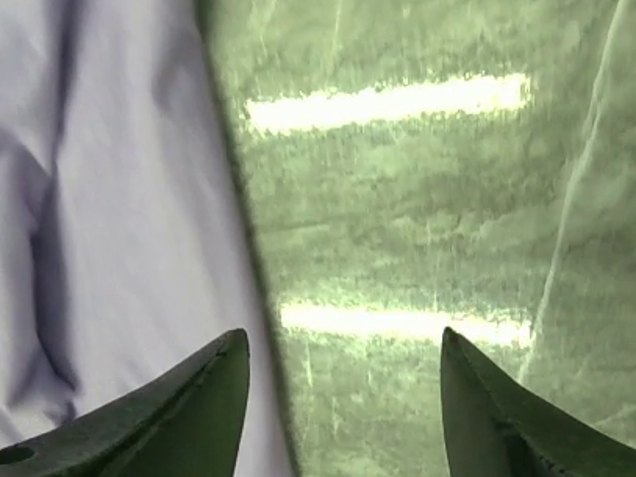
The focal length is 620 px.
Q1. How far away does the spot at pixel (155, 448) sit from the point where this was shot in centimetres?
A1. 8.5 centimeters.

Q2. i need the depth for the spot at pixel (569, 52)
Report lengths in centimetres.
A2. 15.0 centimeters.

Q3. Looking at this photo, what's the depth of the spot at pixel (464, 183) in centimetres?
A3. 17.3 centimeters.

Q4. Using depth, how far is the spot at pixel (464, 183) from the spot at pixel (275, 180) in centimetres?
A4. 6.4 centimeters.

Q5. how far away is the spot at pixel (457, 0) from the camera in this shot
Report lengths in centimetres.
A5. 16.0 centimeters.

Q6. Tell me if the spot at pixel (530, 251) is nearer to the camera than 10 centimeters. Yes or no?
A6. No.

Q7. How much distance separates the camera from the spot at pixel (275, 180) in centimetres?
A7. 20.5 centimeters.

